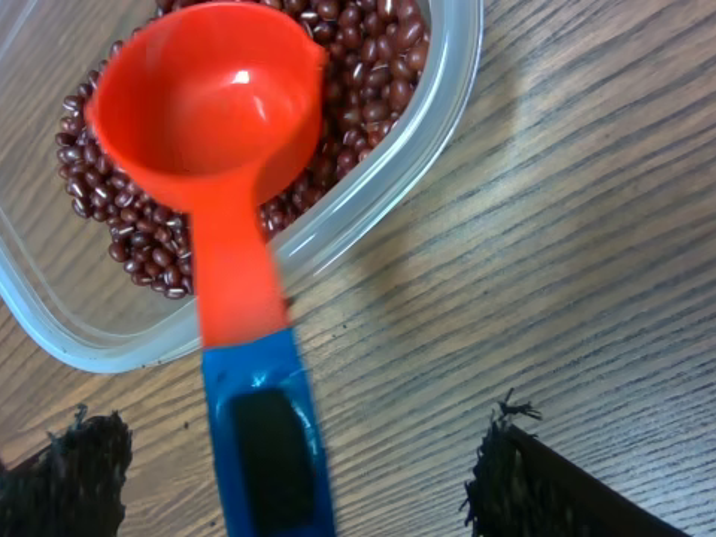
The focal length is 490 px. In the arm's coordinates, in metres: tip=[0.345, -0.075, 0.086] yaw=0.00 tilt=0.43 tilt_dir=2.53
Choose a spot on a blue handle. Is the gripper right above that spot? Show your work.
Blue handle: at (261, 416)
Going straight down, the gripper lands at: (400, 316)
Offset right in the picture: about -0.014 m
Offset up in the picture: about -0.002 m
Picture right, in the arm's axes = (cos(yaw), sin(yaw)) = (cos(0.00), sin(0.00)) = (1.000, 0.000)
Picture up, in the arm's axes = (-sin(yaw), cos(yaw)) = (0.000, 1.000)
Move = offset right * picture right + offset up * picture up = -0.014 * (1.000, 0.000) + (-0.002) * (0.000, 1.000) = (-0.014, -0.002) m
Goal = tip + move = (0.345, -0.075) + (-0.014, -0.002) = (0.331, -0.077) m
Length of the move = sqrt((-0.014)^2 + (-0.002)^2) = 0.014 m
Lined up (within 0.02 m)? 0.014 < 0.02, so yes
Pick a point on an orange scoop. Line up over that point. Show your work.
Orange scoop: at (205, 103)
Going straight down, the gripper lands at: (400, 316)
Offset right in the picture: about -0.059 m
Offset up in the picture: about 0.074 m
Picture right, in the arm's axes = (cos(yaw), sin(yaw)) = (cos(0.00), sin(0.00)) = (1.000, 0.000)
Picture up, in the arm's axes = (-sin(yaw), cos(yaw)) = (0.000, 1.000)
Move = offset right * picture right + offset up * picture up = -0.059 * (1.000, 0.000) + 0.074 * (0.000, 1.000) = (-0.059, 0.074) m
Goal = tip + move = (0.345, -0.075) + (-0.059, 0.074) = (0.286, -0.001) m
Length of the move = sqrt((-0.059)^2 + 0.074^2) = 0.095 m
Already lined up (within 0.02 m)? 0.095 >= 0.02, so no
